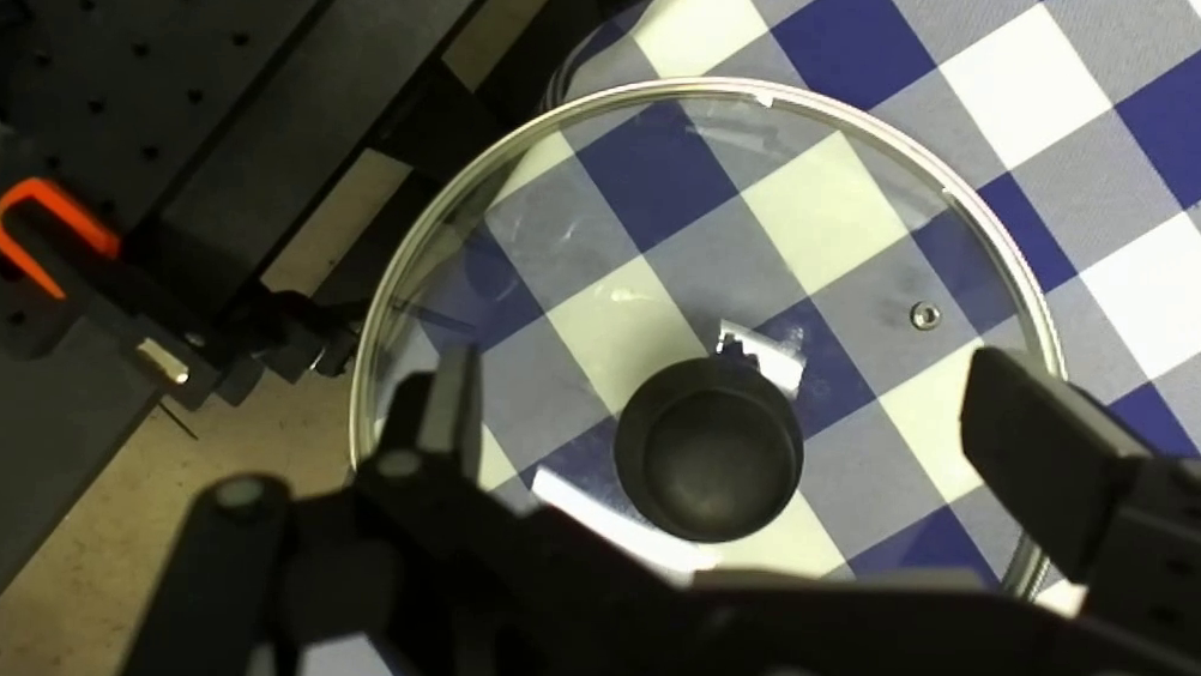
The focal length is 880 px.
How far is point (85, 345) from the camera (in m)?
0.339
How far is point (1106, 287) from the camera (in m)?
0.311
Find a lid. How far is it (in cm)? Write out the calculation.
Location: (725, 273)
Edge pixels: (378, 295), (1059, 361)
Span in pixels = sqrt((1059 - 378)**2 + (361 - 295)**2) = 684 px
Actual span ~ 24.0 cm
Depth = focal length * actual span / span in pixels = 880 * 24.0 / 684 = 30.9 cm
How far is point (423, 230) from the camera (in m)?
0.327
